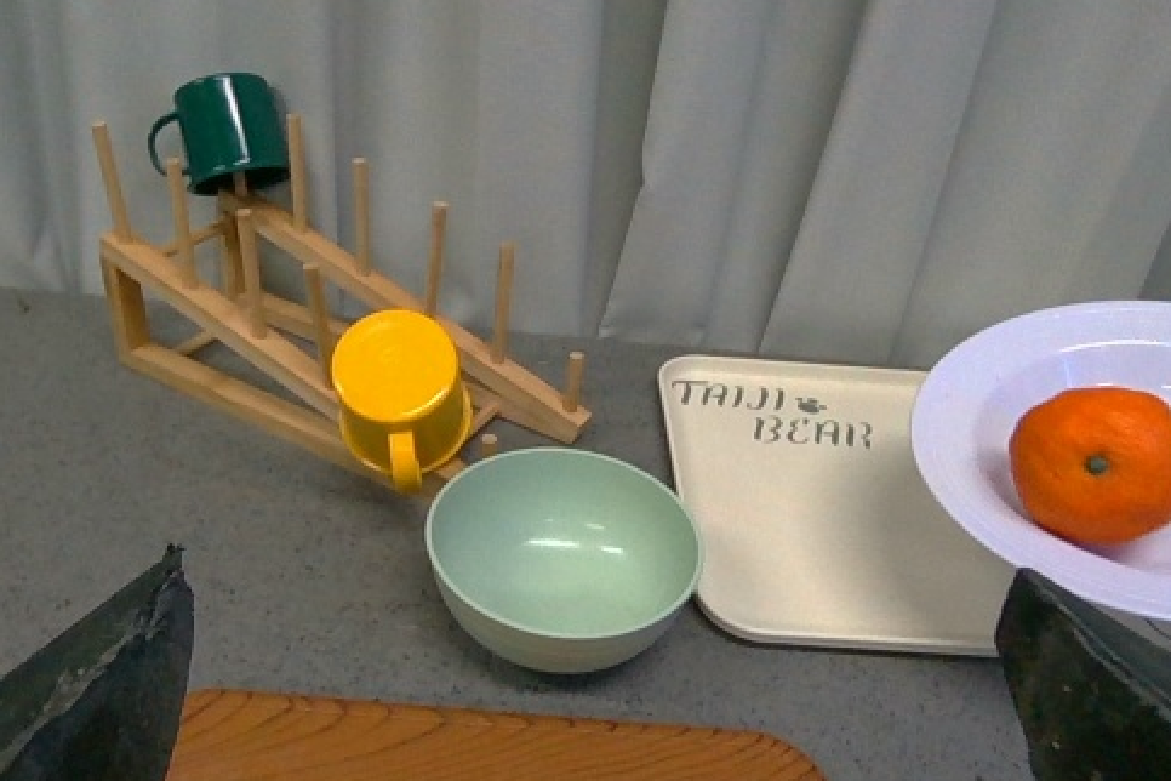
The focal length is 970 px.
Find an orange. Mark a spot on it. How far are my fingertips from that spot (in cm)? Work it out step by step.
Where the fingertips would meet: at (596, 595), depth ≈ 10.2 cm
Orange: at (1106, 466), depth ≈ 44.9 cm
Forward = object depth − fingertip depth = 44.9 − 10.2 = 34.7 cm
Right of the fingertips ≈ 27.4 cm
Down from the fingertips ≈ 0.4 cm
Straight-line distance = √(forward² + right² + down²) = √(34.7² + 27.4² + 0.4²) = 44.2 cm
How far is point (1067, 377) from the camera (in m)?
0.539
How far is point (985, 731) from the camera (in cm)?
46.1
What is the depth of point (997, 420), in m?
0.516
